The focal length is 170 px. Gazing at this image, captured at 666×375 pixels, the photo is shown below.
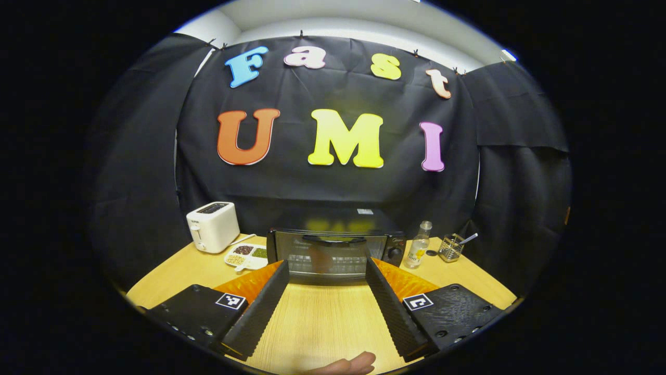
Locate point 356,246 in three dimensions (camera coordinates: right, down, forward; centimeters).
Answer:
(5.6, 14.1, 34.7)

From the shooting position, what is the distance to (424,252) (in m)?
0.425

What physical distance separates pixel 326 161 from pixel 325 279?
0.512 m

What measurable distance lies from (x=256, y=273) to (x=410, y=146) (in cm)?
81.4

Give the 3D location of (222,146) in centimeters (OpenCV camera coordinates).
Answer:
(-48.2, -22.5, 60.5)

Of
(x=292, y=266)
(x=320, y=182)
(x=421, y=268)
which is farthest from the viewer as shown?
(x=320, y=182)

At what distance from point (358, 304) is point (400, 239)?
21.1cm

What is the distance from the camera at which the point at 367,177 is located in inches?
28.26

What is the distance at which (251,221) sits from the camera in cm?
68.1

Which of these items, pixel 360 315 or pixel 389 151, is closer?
pixel 360 315

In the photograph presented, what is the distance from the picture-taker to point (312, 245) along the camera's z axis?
1.156ft

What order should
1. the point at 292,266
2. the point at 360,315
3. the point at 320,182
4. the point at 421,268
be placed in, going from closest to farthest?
the point at 360,315
the point at 292,266
the point at 421,268
the point at 320,182

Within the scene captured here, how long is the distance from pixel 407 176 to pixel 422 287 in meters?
0.731

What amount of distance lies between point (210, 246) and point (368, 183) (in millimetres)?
683

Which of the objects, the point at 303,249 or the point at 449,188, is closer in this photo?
the point at 303,249

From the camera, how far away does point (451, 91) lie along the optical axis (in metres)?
0.658

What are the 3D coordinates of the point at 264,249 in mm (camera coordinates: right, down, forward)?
(-235, 234, 518)

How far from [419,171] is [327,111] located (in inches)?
21.10

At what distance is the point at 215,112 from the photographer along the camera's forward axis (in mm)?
563

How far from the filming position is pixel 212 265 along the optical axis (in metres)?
0.376

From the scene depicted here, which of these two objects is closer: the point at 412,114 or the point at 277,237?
the point at 277,237

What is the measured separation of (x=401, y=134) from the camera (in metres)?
0.721

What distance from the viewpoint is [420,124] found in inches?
27.58
